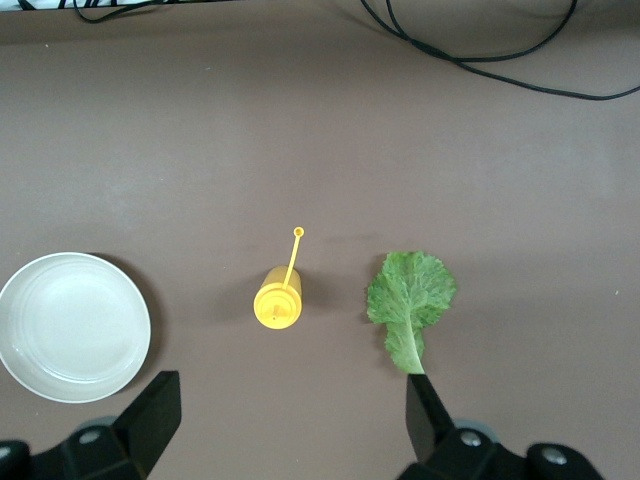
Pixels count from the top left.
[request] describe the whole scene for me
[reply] A plain grayish-brown surface holds a round white plate on the left, a small yellow container with a thin stick-like piece in the middle, and a green lettuce leaf on the right. Two black gripper fingers reach in from the bottom, with the right one close to the base of the leaf. Black cables run along the top.
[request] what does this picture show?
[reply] It shows a robot gripper's black fingers over a plain surface with a white plate, a small yellow container and a green leaf, plus some black cables at the top.
[request] Exercise: find the lateral displacement from the fingertips to the yellow squeeze bottle near (278,303).
[reply] Left: 0.030 metres
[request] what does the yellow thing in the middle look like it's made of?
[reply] It looks like plastic.
[request] left or right for the green lettuce leaf near (410,295)
[reply] Right
